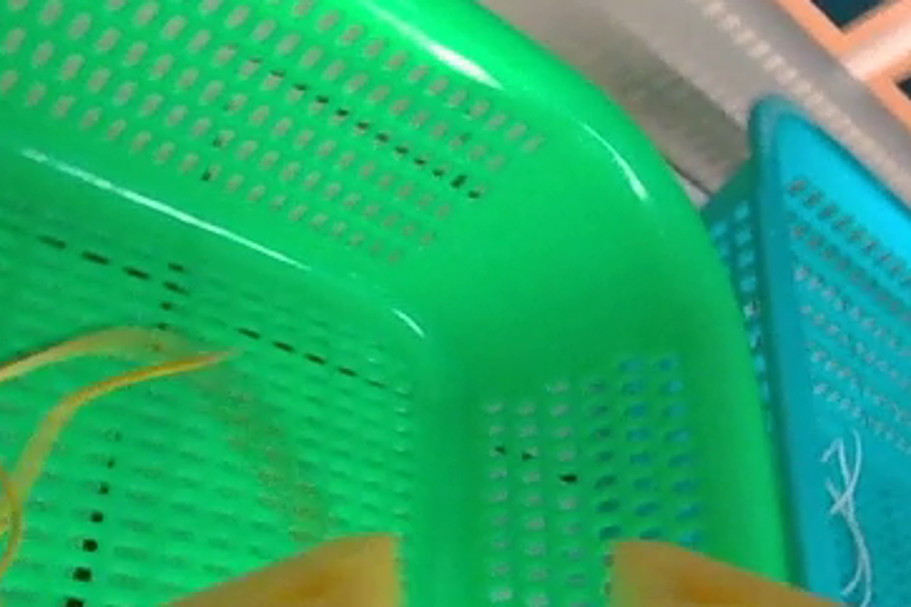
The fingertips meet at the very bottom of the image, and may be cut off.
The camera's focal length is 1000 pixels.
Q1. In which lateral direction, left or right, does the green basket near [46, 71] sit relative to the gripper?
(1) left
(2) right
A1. (1)

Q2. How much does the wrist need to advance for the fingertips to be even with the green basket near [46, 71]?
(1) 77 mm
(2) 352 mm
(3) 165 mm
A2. (3)

